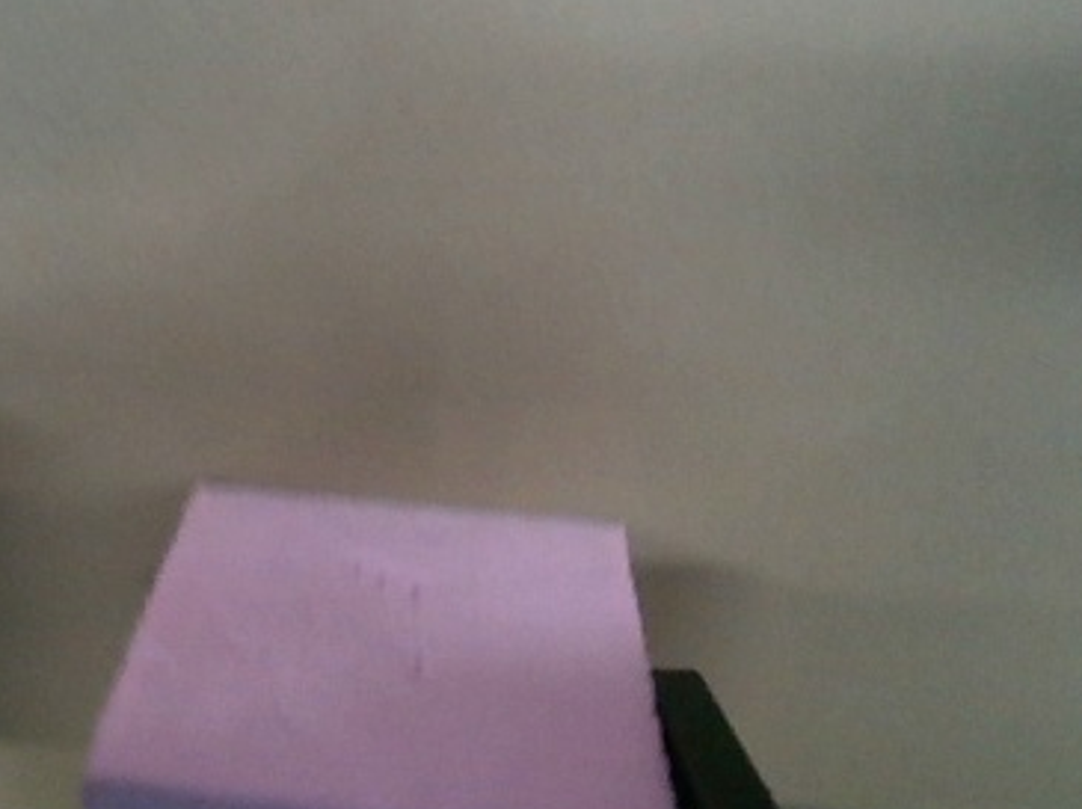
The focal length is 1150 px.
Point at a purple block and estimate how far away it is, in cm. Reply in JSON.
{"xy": [377, 754], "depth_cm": 12.6}
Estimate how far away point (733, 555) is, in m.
0.164
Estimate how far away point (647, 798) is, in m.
0.123
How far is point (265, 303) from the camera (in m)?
0.157
